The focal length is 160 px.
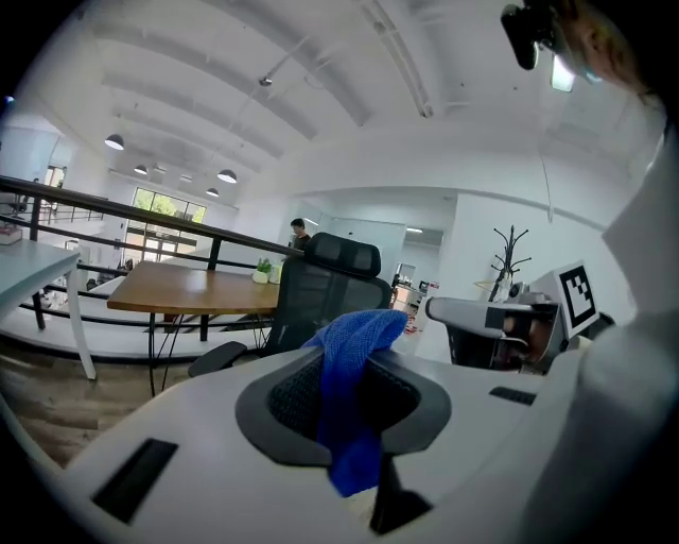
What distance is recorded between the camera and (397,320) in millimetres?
95

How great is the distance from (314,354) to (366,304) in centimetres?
66.5

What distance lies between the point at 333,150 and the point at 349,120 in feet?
2.131

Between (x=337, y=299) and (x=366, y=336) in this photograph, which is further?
(x=337, y=299)

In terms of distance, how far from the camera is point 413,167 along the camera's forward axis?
1735 mm

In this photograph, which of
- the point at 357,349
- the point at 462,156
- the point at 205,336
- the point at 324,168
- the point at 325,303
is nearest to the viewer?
the point at 357,349

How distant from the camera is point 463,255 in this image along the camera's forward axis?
1.366 meters

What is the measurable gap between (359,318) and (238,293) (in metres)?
0.818

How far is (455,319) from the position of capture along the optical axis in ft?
0.410

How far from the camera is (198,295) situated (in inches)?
21.15

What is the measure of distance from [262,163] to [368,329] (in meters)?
5.876

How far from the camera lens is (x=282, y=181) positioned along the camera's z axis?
3734 mm

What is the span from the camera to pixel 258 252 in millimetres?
1293

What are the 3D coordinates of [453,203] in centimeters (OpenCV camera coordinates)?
(256.3, -146.0, 293.1)

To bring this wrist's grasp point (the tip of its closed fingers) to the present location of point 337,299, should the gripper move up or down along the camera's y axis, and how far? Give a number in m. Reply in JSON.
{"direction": "down", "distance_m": 0.081}

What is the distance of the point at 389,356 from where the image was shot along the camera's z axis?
80 millimetres

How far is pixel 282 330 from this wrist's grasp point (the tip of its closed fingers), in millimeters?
643

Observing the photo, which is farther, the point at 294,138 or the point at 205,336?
the point at 294,138

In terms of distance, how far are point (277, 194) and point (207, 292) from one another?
152.77 inches

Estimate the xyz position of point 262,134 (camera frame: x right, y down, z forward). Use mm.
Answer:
(-1863, -3390, 3090)

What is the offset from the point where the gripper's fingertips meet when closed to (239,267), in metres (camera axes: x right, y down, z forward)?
(-0.789, -0.073, 1.057)

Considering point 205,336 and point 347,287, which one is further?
point 205,336

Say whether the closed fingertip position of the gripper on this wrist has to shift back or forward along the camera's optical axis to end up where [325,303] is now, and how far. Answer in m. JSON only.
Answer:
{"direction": "forward", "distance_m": 0.603}

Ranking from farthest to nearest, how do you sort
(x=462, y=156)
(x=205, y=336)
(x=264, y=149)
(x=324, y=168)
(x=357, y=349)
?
(x=264, y=149), (x=324, y=168), (x=462, y=156), (x=205, y=336), (x=357, y=349)

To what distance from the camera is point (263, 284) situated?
1.051 m

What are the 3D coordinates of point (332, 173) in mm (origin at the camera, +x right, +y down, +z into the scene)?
(-80, -1725, 2627)

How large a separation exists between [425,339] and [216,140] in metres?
6.223
